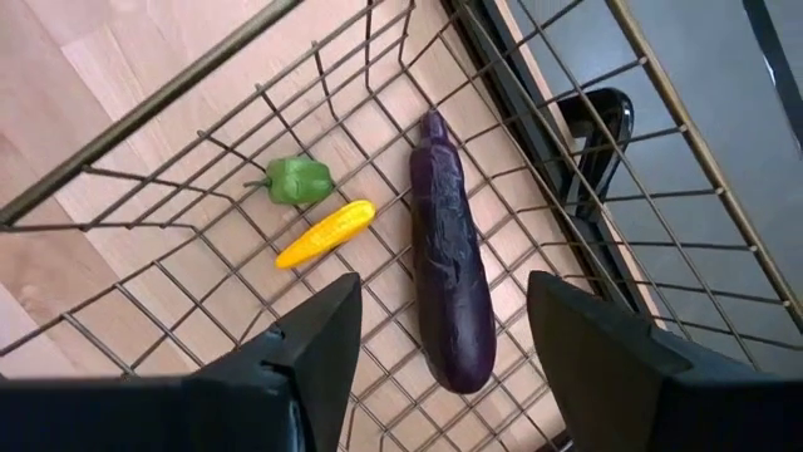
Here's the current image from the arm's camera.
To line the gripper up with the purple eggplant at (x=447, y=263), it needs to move 16 millimetres right.
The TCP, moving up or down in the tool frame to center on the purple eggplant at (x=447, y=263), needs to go 40 millimetres down.
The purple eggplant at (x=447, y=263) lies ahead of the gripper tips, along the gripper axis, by 104 millimetres.
